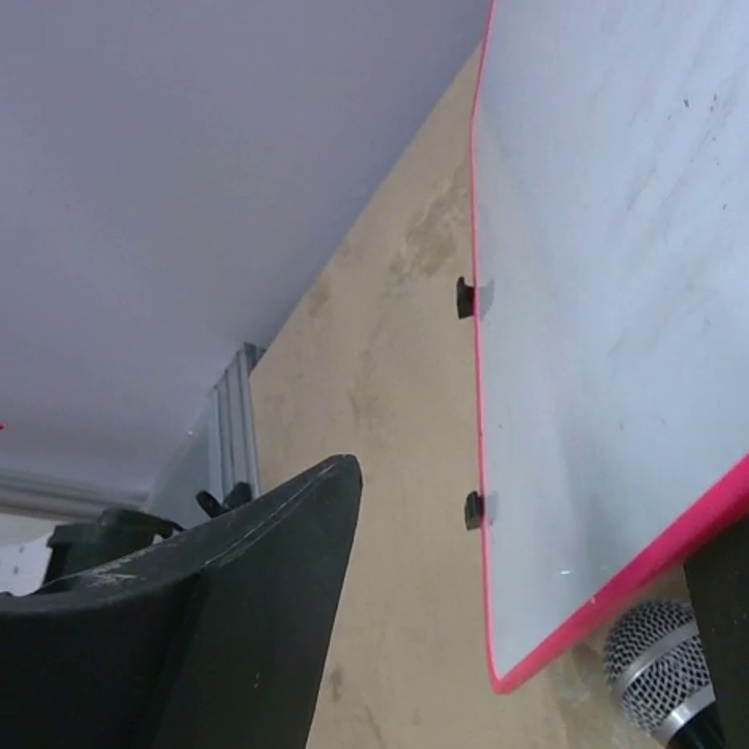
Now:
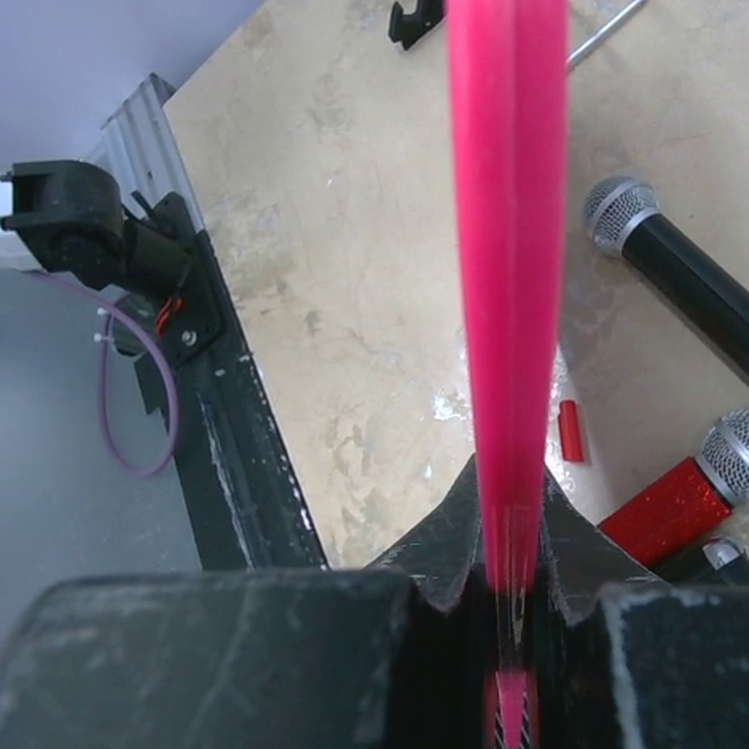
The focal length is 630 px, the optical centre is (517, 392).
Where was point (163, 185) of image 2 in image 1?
[239, 467]
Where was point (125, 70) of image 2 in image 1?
[218, 347]
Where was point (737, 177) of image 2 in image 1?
out of view
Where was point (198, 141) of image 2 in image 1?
[268, 419]
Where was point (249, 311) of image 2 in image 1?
hidden
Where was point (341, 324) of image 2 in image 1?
[361, 697]
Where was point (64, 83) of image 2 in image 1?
[169, 370]
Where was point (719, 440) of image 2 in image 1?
out of view
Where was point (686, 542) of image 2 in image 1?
out of view
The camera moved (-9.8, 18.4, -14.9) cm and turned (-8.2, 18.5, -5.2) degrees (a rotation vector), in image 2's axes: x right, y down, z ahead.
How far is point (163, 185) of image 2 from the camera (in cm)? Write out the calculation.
Same point in image 1: (239, 467)
Lens distortion: small
With the camera's turn undone = (239, 467) rotated by (8.2, -18.5, 5.2) degrees = (-57, 341)
Disparity in x = -57 - 163 = -220 px
Pixels from centre = -57 - 517 = -574 px
Depth = (focal length * move right - pixels from centre * move ahead) / disparity = (630 * (-9.8) - (-574) * (-14.9)) / (-220) = (-6174 - 8552.6) / (-220) = -14726.6 / (-220) = 66.9 cm
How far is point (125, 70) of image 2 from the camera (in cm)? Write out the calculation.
Same point in image 1: (218, 347)
Lens distortion: small
With the camera's turn undone = (218, 347) rotated by (8.2, -18.5, 5.2) degrees = (-91, 184)
Disparity in x = -91 - 125 = -216 px
Pixels from centre = -91 - 517 = -608 px
Depth = (focal length * move right - pixels from centre * move ahead) / disparity = (630 * (-9.8) - (-608) * (-14.9)) / (-216) = (-6174 - 9059.2) / (-216) = -15233.2 / (-216) = 70.5 cm
